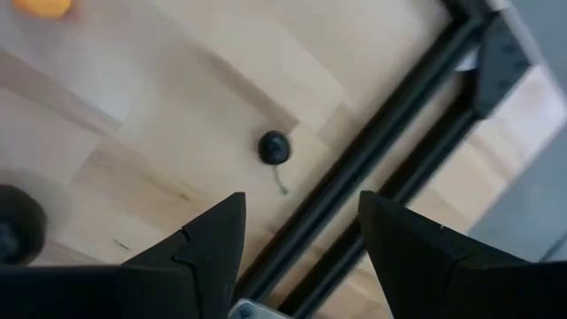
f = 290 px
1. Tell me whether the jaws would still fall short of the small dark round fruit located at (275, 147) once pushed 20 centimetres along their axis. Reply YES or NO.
NO.
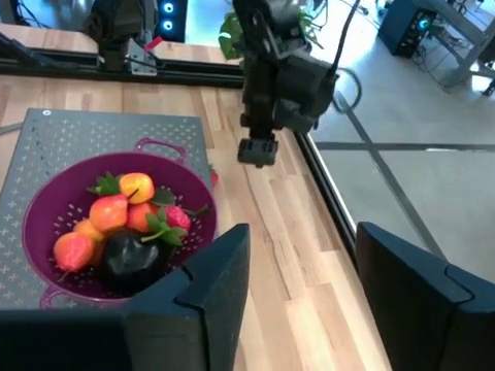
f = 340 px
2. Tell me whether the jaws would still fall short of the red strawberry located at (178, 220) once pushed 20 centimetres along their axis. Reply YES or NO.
NO.
